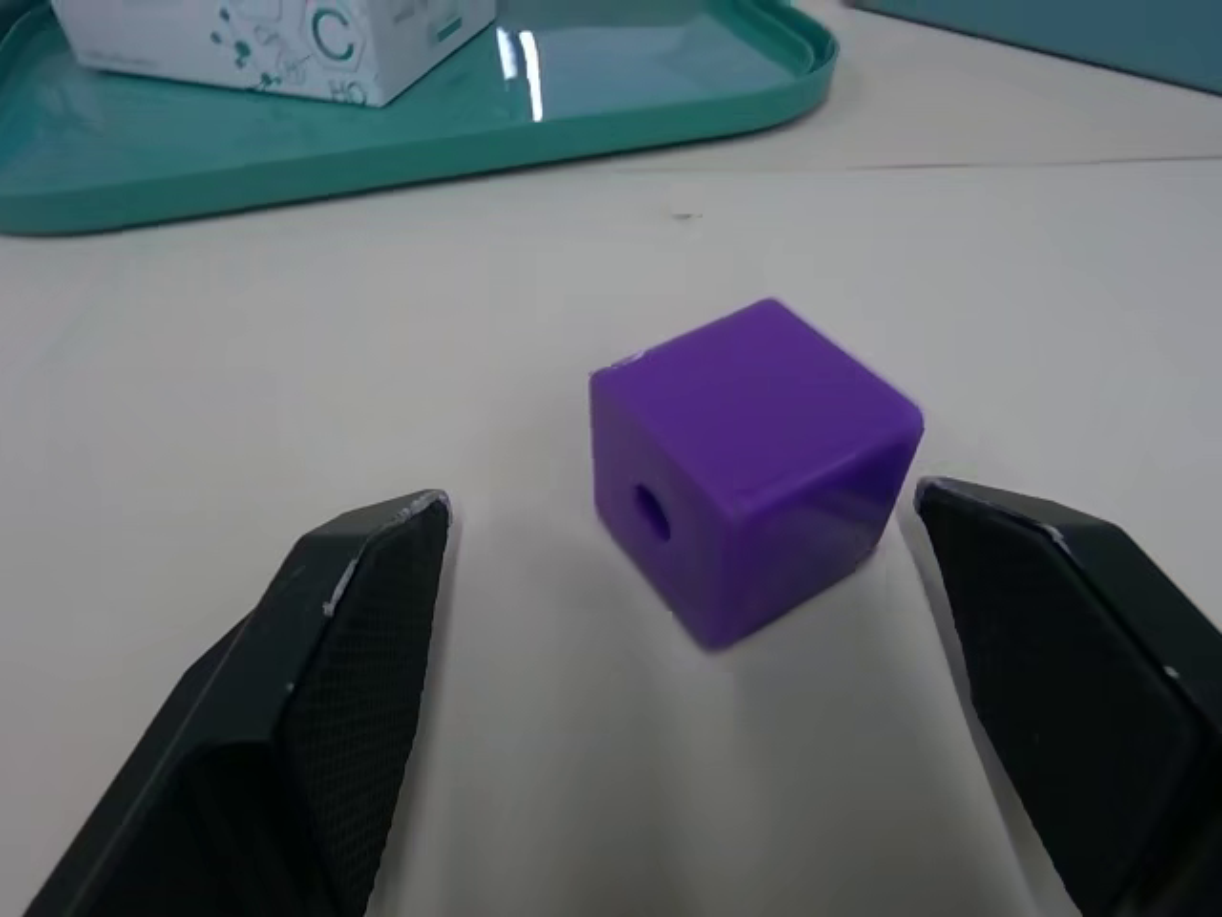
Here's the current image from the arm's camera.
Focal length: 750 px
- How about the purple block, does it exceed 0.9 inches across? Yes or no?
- Yes.
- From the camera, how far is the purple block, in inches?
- 3.3 inches.
